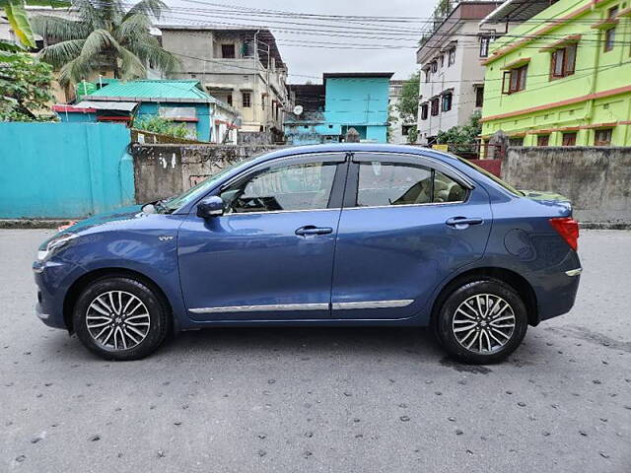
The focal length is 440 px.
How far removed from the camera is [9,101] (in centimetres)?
1180

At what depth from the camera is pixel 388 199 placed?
3445mm

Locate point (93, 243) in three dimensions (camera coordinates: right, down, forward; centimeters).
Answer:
(-169, 6, 331)

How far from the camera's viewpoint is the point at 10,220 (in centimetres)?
992

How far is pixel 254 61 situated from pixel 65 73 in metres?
10.9

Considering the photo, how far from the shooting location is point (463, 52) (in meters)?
31.0

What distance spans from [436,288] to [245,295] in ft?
4.86

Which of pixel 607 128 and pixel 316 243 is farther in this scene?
pixel 607 128

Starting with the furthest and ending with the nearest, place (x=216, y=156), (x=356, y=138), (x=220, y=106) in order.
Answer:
(x=220, y=106) > (x=356, y=138) > (x=216, y=156)

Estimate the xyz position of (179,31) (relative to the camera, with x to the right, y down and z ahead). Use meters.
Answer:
(-8.98, -13.61, 28.81)

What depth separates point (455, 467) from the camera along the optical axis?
2.34 metres

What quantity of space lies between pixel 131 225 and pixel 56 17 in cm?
2832

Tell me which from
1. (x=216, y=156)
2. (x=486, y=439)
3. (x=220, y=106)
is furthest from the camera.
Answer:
(x=220, y=106)

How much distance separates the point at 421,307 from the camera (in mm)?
3430

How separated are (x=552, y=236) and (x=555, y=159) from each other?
27.7 feet

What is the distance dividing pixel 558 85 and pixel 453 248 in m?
19.6

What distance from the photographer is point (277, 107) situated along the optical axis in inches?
1481

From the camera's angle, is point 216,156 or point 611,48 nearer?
point 216,156

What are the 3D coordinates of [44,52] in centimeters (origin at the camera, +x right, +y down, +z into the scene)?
(-1480, -1006, 2380)

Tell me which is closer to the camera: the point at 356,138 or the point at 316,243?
the point at 316,243

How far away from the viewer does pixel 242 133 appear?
27172mm

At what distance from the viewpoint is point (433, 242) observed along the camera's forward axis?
3318 mm

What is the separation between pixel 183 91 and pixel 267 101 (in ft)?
40.6
